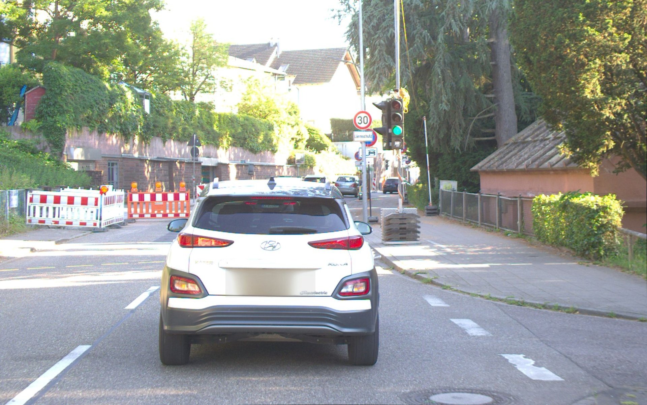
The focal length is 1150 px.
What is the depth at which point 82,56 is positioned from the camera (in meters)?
60.9

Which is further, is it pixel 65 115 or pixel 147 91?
pixel 147 91

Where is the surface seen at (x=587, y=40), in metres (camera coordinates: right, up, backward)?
(4.53, 2.66, -19.65)

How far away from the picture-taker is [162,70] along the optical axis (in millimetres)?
72603

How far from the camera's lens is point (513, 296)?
52.6 ft

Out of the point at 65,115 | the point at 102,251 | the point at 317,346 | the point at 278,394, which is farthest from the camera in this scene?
the point at 65,115

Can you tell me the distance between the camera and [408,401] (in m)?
8.41

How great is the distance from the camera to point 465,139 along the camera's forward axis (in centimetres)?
3912

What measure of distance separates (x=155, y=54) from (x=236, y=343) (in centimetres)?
5502

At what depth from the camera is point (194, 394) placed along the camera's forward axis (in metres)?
8.50

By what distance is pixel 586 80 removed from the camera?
793 inches

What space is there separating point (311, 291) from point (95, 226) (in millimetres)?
26868

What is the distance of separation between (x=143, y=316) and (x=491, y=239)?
14.3 meters

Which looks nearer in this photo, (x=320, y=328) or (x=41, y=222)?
(x=320, y=328)

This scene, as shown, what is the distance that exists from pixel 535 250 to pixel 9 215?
1493 centimetres

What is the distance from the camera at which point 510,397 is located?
8460mm

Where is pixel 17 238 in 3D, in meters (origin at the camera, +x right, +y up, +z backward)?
(-7.47, -0.96, -28.37)

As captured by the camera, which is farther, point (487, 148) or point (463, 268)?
point (487, 148)

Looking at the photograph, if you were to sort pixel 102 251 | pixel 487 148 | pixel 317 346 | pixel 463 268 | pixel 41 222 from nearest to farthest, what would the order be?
pixel 317 346, pixel 463 268, pixel 102 251, pixel 41 222, pixel 487 148

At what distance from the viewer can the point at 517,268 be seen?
1916 cm

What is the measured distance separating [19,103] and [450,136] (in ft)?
72.1

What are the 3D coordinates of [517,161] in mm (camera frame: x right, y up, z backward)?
(5691, 1052, -33515)

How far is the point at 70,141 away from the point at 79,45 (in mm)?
7900
